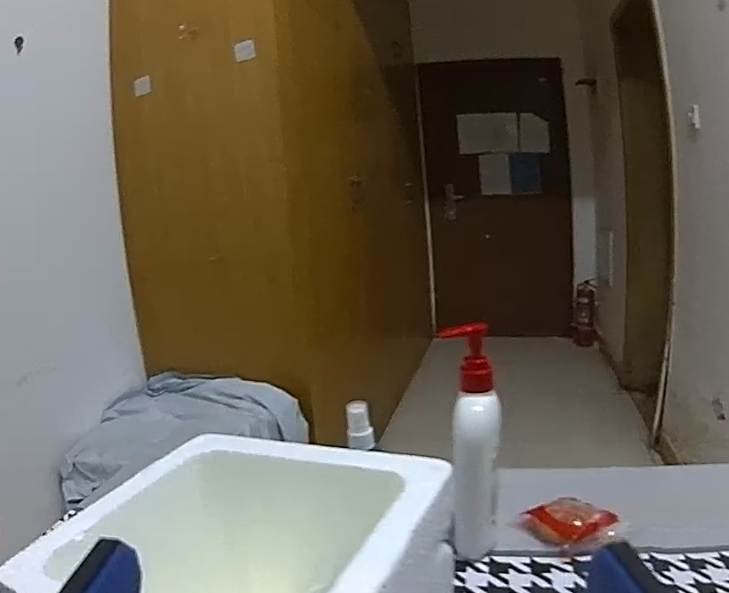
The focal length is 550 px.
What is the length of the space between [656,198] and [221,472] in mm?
2703

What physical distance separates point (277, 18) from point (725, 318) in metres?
1.577

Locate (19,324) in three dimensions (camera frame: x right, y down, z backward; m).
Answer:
(-0.882, 0.038, -1.191)

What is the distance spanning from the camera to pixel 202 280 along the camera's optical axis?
5.234 ft

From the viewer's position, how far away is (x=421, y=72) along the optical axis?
374.6 cm

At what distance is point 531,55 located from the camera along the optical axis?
352.2 centimetres

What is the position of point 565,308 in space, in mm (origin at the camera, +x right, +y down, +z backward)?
(1475, 57, -3798)

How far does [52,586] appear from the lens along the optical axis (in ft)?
0.594

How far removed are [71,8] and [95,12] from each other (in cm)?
11.6

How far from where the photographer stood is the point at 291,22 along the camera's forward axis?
1501 millimetres

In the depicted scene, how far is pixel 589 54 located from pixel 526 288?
5.804ft

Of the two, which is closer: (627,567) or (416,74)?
(627,567)

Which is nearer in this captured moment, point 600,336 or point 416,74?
point 600,336

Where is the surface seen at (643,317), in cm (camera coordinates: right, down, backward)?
(145.6, 6.5, -257.2)

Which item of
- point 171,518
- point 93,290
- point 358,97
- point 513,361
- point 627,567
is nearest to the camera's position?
point 627,567

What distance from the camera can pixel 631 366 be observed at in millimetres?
2666

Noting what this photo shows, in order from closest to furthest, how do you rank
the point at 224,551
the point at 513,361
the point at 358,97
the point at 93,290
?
the point at 224,551
the point at 93,290
the point at 358,97
the point at 513,361

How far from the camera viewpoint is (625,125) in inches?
97.38

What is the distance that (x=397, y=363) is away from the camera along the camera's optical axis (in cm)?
281.7

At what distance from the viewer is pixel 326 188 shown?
1.798 m

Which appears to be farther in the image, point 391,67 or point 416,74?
point 416,74

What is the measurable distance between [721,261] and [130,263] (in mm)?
1861

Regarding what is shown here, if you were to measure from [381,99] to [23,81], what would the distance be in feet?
6.015
